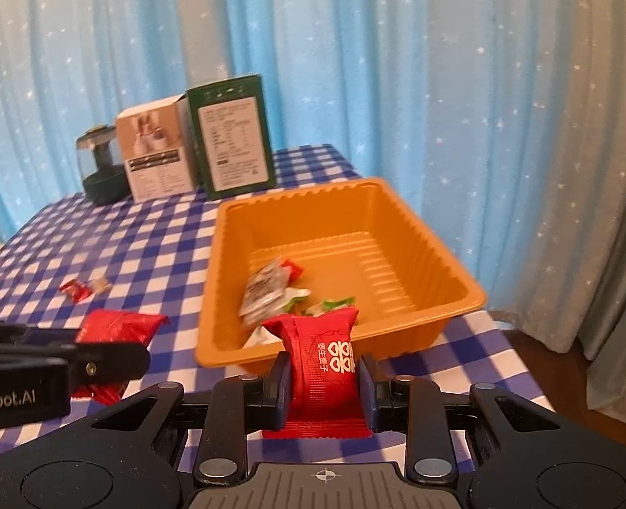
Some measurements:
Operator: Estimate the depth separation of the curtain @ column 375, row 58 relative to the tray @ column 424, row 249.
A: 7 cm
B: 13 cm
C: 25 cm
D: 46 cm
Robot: D: 46 cm
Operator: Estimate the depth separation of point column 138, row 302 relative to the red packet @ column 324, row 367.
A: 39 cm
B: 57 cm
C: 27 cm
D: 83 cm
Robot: C: 27 cm
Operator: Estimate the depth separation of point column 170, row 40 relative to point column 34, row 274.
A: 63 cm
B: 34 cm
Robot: B: 34 cm
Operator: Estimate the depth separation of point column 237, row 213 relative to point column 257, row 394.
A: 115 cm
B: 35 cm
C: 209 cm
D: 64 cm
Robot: B: 35 cm
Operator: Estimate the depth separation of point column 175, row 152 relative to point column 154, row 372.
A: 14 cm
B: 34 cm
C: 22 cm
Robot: B: 34 cm
